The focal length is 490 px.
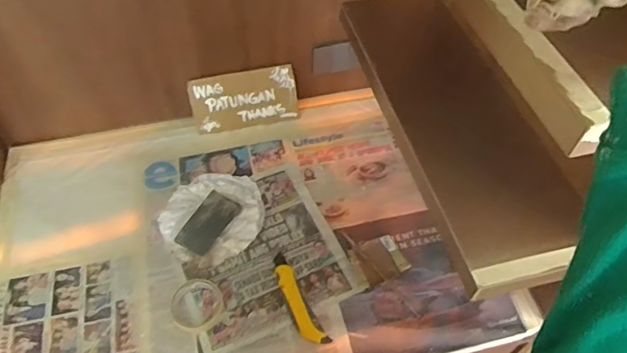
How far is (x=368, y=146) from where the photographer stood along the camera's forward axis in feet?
3.400

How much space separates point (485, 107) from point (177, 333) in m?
0.670

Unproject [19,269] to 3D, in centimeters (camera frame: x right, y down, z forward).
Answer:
(-50.5, 16.0, 84.5)

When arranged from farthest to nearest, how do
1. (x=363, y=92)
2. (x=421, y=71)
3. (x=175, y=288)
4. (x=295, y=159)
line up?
(x=363, y=92)
(x=295, y=159)
(x=421, y=71)
(x=175, y=288)

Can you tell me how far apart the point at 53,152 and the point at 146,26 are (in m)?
0.316

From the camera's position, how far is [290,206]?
0.939 meters

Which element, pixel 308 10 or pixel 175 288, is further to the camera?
pixel 308 10

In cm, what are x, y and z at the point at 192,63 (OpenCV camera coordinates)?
(-25.0, -23.4, 102.1)

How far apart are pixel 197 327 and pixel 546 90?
0.625 m

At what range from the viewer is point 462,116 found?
93.1cm

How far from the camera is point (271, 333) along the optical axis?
0.793 metres

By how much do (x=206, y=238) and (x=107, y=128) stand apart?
390 millimetres

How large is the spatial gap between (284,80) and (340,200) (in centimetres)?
28.5

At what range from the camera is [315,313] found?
0.813 meters

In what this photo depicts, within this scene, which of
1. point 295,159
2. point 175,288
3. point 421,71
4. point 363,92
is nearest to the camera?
point 175,288

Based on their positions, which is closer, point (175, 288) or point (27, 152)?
point (175, 288)

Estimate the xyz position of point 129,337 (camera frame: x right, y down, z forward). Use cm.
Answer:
(-29.4, 25.6, 78.7)

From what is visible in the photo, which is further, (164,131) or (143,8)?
(164,131)

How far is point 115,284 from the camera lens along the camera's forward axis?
2.756ft

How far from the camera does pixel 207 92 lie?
100.5cm

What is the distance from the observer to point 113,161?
0.981 meters

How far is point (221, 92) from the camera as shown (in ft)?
3.337

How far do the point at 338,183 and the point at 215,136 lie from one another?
277mm
